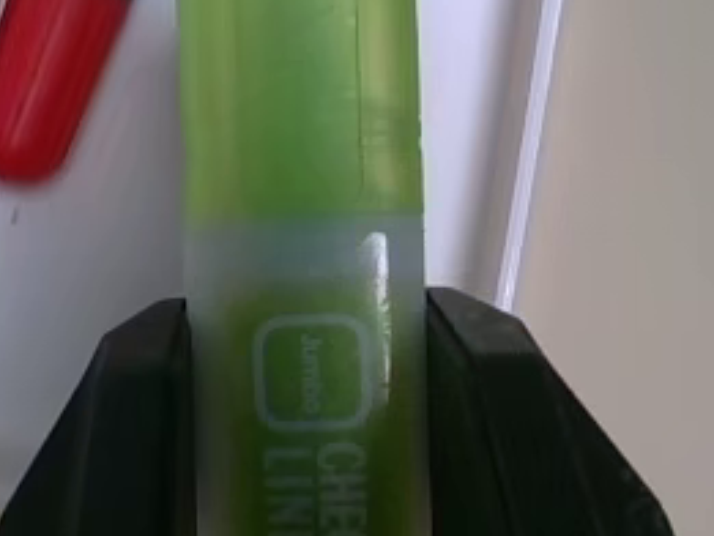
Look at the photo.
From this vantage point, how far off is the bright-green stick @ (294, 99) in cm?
10.6
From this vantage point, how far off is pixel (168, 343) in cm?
10.5
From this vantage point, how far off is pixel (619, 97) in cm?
17.5
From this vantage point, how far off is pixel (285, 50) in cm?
10.6
